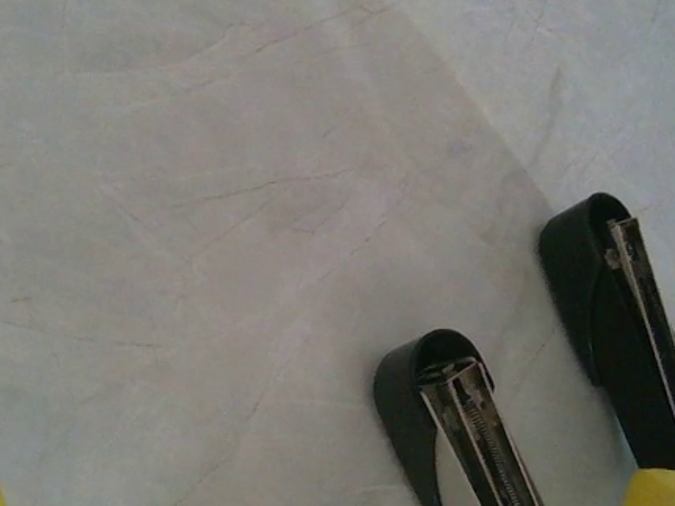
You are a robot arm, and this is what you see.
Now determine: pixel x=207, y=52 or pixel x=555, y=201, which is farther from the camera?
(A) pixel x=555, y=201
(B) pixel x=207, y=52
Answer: (A) pixel x=555, y=201
